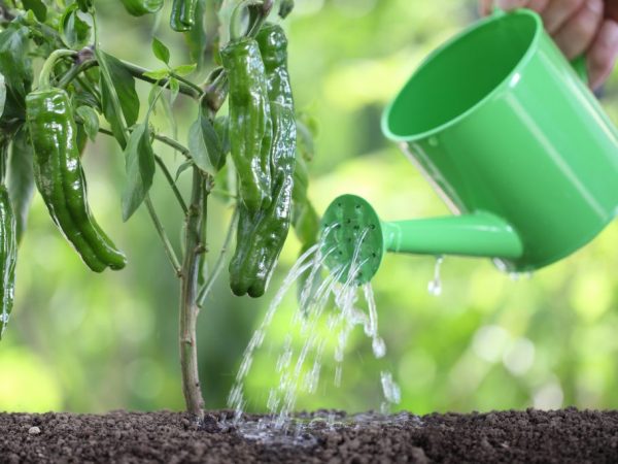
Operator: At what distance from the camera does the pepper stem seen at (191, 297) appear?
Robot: It's 61cm away.
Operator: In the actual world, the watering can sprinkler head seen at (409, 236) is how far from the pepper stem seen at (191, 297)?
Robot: Looks like 10cm.
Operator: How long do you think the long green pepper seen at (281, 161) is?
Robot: Around 11cm long.
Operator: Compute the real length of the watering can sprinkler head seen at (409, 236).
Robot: About 9cm.
